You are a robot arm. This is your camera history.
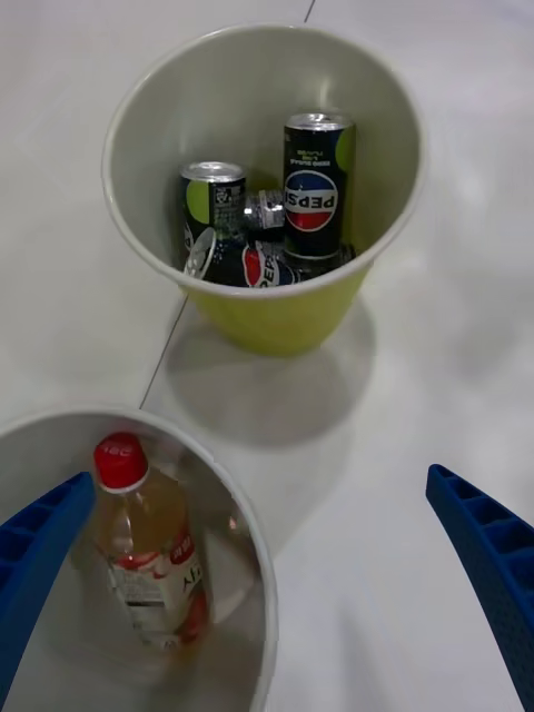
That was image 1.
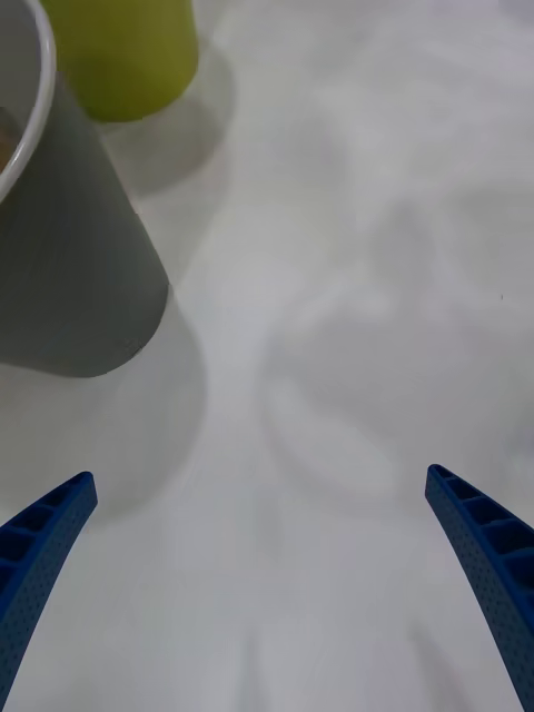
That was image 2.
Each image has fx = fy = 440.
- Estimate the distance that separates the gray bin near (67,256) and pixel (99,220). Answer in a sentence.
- A string stretched from the gray bin near (67,256) to pixel (99,220) would measure 0.030 metres.
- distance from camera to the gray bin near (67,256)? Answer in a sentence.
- The distance between the lens and the gray bin near (67,256) is 0.236 metres.
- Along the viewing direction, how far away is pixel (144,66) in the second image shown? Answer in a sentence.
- The distance between the lens and pixel (144,66) in the second image shown is 0.415 metres.
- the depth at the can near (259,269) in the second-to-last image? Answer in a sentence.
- The photo places the can near (259,269) in the second-to-last image at a depth of 0.358 metres.
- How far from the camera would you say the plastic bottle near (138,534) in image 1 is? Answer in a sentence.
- The z-distance from the camera to the plastic bottle near (138,534) in image 1 is 0.284 metres.
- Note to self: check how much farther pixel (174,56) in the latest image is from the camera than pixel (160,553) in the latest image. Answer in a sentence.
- From the viewpoint, pixel (174,56) in the latest image is farther than pixel (160,553) in the latest image by approximately 0.085 metres.
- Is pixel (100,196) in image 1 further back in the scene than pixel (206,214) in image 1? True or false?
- True.
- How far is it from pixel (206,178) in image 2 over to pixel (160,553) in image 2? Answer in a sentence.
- In the real scene, pixel (206,178) in image 2 and pixel (160,553) in image 2 are separated by 0.344 metres, point to point.
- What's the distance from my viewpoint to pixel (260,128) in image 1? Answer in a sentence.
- Pixel (260,128) in image 1 is at a depth of 0.383 metres.
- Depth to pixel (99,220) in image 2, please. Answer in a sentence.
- Pixel (99,220) in image 2 sits 0.250 metres from the camera.
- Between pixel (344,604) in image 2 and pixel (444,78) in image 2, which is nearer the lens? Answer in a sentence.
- Comparing pixel (444,78) in image 2 and pixel (344,604) in image 2, the smaller distance from the camera belongs to pixel (344,604) in image 2.
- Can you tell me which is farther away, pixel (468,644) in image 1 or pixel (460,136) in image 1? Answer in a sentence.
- Between pixel (468,644) in image 1 and pixel (460,136) in image 1, the object deeper in the scene is pixel (460,136) in image 1.
